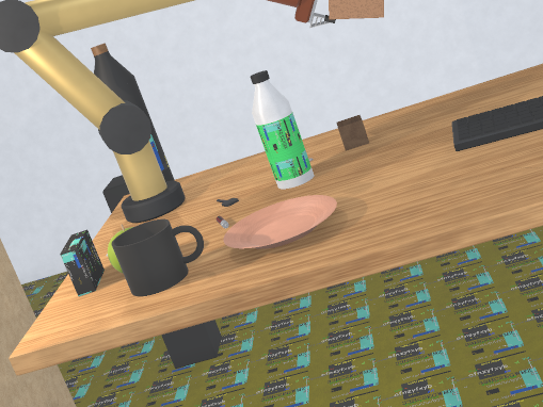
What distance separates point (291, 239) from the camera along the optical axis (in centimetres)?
112.9

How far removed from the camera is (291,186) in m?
1.380

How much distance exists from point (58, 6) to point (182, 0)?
225mm

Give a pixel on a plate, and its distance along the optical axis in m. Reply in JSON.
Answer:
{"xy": [281, 223], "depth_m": 1.218}

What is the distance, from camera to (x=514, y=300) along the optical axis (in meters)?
2.654

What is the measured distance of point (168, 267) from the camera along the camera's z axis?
1129 millimetres

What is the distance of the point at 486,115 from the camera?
4.372 ft

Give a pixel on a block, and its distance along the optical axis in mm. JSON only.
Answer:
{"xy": [352, 132], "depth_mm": 1471}

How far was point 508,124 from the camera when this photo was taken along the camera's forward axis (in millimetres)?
1264

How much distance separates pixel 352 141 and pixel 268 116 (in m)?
0.202

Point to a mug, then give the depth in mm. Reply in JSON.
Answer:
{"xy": [154, 256], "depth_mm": 1118}

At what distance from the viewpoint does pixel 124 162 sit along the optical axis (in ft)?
4.845

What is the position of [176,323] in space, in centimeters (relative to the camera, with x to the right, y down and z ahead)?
(-12.1, 15.3, 106.5)

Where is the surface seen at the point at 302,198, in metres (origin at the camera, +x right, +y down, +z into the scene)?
(0.046, -0.007, 1.248)

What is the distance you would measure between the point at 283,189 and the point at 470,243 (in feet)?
1.467

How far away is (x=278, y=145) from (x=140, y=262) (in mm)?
352

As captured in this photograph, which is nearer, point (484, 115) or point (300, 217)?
point (300, 217)

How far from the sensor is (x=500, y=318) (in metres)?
2.586

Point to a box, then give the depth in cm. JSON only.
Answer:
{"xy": [82, 262], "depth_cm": 120.9}
